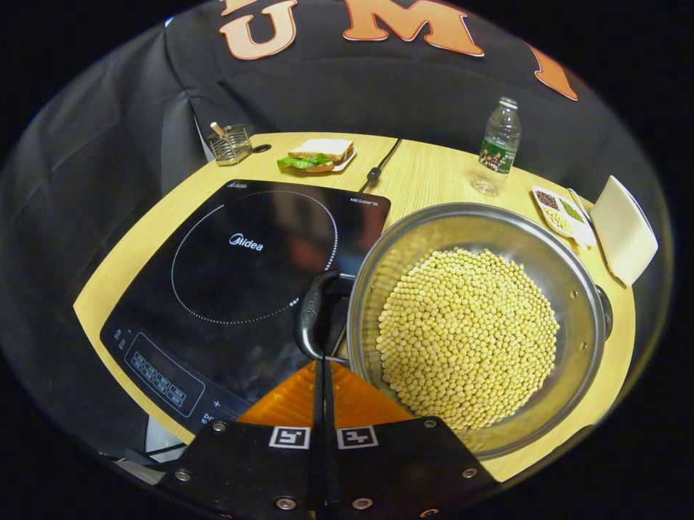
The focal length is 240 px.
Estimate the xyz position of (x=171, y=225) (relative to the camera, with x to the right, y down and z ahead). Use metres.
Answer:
(-0.294, -0.070, 0.306)

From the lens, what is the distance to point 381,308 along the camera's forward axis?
20.5 centimetres

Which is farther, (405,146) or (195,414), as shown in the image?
(405,146)

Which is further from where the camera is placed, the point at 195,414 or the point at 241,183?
the point at 241,183

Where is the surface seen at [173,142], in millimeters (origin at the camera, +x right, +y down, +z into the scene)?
(-553, -452, 503)

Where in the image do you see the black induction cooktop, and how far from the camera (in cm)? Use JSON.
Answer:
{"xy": [233, 289], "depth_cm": 18.9}

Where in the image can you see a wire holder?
(229, 142)

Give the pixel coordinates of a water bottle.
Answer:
[496, 147]

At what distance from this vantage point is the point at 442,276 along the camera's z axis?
225 millimetres

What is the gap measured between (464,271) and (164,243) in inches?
14.12

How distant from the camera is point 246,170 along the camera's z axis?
0.415 metres

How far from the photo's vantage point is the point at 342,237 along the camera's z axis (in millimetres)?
225

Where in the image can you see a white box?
(624, 230)

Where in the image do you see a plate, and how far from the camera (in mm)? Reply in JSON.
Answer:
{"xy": [348, 159], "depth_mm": 405}

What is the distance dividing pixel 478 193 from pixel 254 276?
39.6cm

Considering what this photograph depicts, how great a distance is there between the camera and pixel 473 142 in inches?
19.21

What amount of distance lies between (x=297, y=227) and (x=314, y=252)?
42 millimetres

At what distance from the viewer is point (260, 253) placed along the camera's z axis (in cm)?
21.4

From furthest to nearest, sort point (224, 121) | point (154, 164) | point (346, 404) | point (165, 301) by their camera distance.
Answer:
1. point (224, 121)
2. point (154, 164)
3. point (165, 301)
4. point (346, 404)

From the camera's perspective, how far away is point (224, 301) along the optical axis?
0.181 metres

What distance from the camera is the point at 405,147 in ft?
1.582

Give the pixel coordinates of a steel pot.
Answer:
(580, 318)

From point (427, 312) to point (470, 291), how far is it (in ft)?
0.191
